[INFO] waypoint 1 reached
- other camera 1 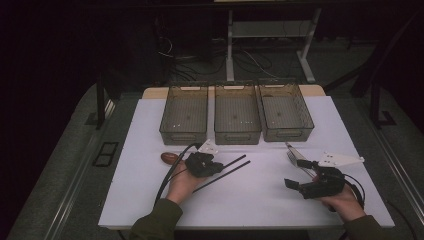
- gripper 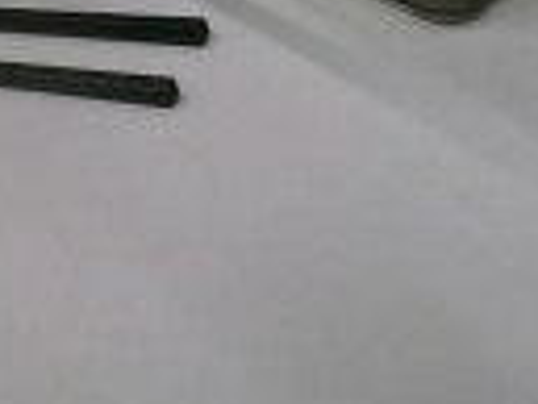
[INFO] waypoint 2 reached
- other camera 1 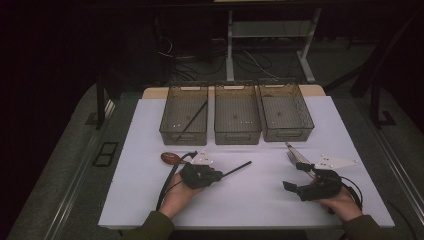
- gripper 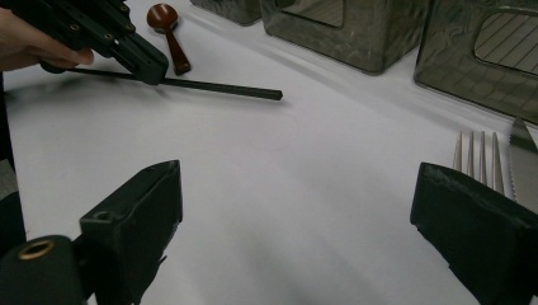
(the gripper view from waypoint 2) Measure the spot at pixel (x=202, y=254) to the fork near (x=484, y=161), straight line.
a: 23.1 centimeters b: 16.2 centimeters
b: 16.2 centimeters
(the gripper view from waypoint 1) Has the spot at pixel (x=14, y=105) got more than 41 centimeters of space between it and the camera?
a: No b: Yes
a: No
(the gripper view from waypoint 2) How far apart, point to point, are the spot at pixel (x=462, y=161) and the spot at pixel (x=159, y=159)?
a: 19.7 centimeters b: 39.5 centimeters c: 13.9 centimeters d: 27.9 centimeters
a: 19.7 centimeters
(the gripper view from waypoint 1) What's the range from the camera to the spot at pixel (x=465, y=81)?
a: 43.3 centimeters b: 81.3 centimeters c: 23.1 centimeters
c: 23.1 centimeters
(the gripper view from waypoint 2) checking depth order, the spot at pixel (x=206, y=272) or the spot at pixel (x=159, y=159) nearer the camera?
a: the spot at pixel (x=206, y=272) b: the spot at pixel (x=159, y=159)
a: the spot at pixel (x=206, y=272)
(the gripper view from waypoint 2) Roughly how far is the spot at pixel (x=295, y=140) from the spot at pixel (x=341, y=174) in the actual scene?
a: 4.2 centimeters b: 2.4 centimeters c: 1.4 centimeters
a: 4.2 centimeters
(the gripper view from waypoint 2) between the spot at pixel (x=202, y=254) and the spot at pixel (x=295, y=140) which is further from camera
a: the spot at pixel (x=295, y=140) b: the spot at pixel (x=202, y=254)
a: the spot at pixel (x=295, y=140)
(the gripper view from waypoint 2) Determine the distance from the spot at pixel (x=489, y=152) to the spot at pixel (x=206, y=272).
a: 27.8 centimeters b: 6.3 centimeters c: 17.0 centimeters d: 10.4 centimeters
c: 17.0 centimeters
